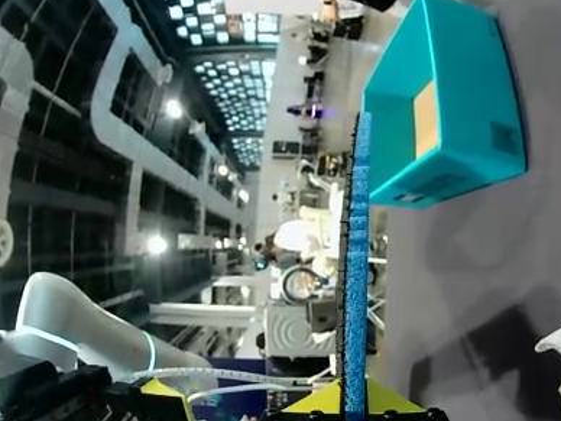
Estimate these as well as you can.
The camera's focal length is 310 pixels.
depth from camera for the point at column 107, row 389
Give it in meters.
0.17 meters.
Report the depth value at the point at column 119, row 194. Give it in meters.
5.59 meters.
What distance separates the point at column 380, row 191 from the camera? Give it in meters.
0.54 meters.
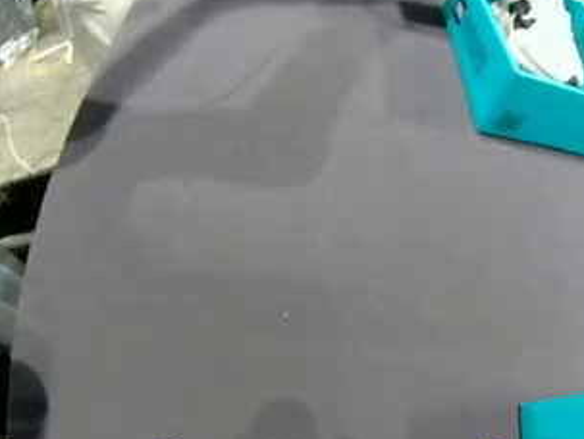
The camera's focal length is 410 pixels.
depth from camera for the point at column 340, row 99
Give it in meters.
0.60 meters.
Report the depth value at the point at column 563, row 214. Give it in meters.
0.52 meters.
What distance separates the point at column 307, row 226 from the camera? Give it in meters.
0.50 meters.
